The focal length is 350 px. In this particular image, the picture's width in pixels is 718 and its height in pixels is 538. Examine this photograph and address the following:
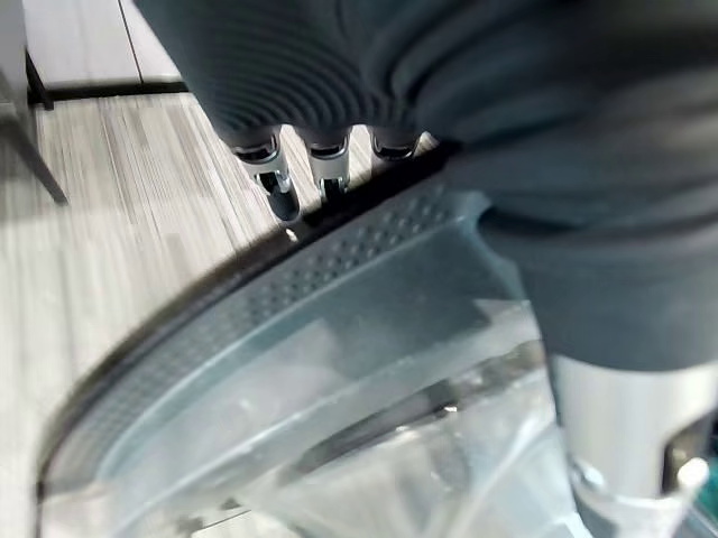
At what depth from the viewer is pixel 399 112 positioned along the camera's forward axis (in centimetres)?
7.3

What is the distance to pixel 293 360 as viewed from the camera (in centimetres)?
12.3

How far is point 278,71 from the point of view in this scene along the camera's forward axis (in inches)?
2.59

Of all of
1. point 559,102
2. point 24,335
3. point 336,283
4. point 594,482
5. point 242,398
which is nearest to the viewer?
point 559,102

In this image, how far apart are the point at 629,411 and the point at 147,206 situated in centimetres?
94.5

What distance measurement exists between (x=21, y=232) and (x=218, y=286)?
36.10 inches

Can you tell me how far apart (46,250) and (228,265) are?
86.0cm

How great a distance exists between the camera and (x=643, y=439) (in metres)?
0.07

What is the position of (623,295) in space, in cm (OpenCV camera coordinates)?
(4.3, 0.1, 6.0)

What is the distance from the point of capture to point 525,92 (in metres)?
0.05

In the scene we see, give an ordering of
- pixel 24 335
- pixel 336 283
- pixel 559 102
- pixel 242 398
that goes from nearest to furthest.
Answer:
pixel 559 102 < pixel 336 283 < pixel 242 398 < pixel 24 335

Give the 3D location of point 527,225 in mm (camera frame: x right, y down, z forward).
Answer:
(29, -12, 64)

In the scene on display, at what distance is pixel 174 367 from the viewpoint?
105 millimetres

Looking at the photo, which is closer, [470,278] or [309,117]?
[309,117]

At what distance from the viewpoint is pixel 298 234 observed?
0.300ft

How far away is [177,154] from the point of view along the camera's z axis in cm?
89.7

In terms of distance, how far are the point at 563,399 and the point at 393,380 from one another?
0.235 feet

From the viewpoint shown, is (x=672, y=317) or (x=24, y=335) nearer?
(x=672, y=317)

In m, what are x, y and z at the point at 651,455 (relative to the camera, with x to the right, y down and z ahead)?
(0.055, 0.032, 0.068)

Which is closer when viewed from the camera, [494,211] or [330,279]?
[494,211]

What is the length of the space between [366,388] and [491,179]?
0.10 m

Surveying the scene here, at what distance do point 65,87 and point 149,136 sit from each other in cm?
30.2

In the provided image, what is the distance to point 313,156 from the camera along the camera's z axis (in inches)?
4.61
